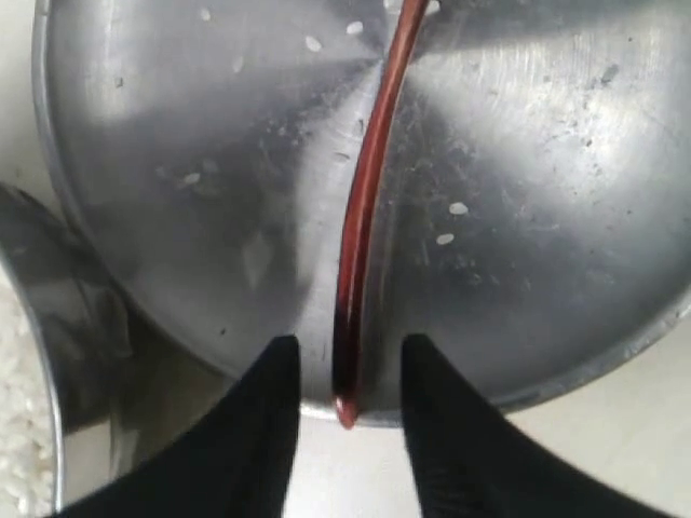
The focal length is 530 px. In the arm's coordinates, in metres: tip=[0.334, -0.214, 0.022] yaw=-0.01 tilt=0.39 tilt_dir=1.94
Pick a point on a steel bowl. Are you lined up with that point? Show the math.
Steel bowl: pixel (78, 317)
Where the gripper would land: (359, 359)
Gap right in the picture: about -0.057 m
Gap up in the picture: about 0.013 m
Picture right, in the arm's axes = (cos(yaw), sin(yaw)) = (cos(-0.01), sin(-0.01)) = (1.000, -0.010)
Picture up, in the arm's axes = (-sin(yaw), cos(yaw)) = (0.010, 1.000)
Move = gap right * picture right + gap up * picture up = -0.057 * (1.000, -0.010) + 0.013 * (0.010, 1.000) = (-0.057, 0.014) m
Goal = tip + move = (0.334, -0.214) + (-0.057, 0.014) = (0.277, -0.200) m
Length of the move = sqrt((-0.057)^2 + 0.014^2) = 0.059 m
Lined up (within 0.02 m)? 0.059 >= 0.02, so no
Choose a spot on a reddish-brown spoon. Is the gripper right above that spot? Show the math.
Reddish-brown spoon: pixel (368, 172)
Where the gripper would land: (359, 359)
Gap right in the picture: about 0.001 m
Gap up in the picture: about 0.049 m
Picture right, in the arm's axes = (cos(yaw), sin(yaw)) = (cos(-0.01), sin(-0.01)) = (1.000, -0.010)
Picture up, in the arm's axes = (-sin(yaw), cos(yaw)) = (0.010, 1.000)
Move = gap right * picture right + gap up * picture up = 0.001 * (1.000, -0.010) + 0.049 * (0.010, 1.000) = (0.001, 0.049) m
Goal = tip + move = (0.334, -0.214) + (0.001, 0.049) = (0.335, -0.165) m
Length of the move = sqrt(0.001^2 + 0.049^2) = 0.049 m
Lined up (within 0.02 m)? 0.049 >= 0.02, so no
